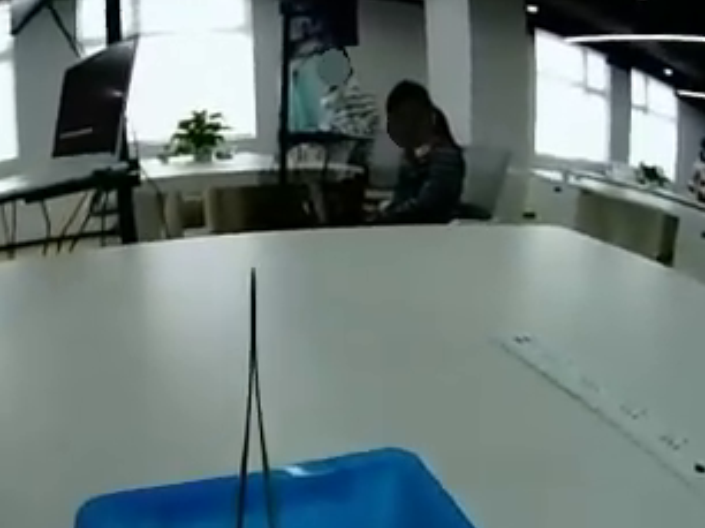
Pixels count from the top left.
What distance is the point at column 441, row 291 from the camera at, in centimeters? Number only. Answer: 53
Has the point at column 222, row 38 got more than 190 centimeters of space between it and the camera? True or false? Answer: True
Range to the point at column 337, row 372, in centimeters? Number only. Answer: 34
Of the two, the point at column 491, row 8 and the point at column 298, row 28, which is closest to the camera? Answer: point at column 298, row 28
Estimate the distance between the camera and the point at column 567, row 367. (in centimeters) Number only. Answer: 37
Camera-to-point at column 12, row 51 range, in centimeters? Number only. Answer: 336
